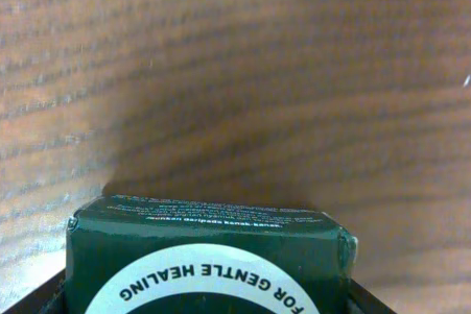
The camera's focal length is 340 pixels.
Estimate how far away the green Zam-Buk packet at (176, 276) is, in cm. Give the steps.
Actual size ≈ 5.9 cm
Opposite edges: (67, 276), (349, 276)
Size in pixels = 349 − 67 = 282 px
Distance from the camera = focal length × actual size / size in pixels = 340 × 5.9 / 282 = 7.1 cm
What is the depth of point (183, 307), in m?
0.07
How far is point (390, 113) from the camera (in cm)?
9.1
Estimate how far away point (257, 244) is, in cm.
6.8
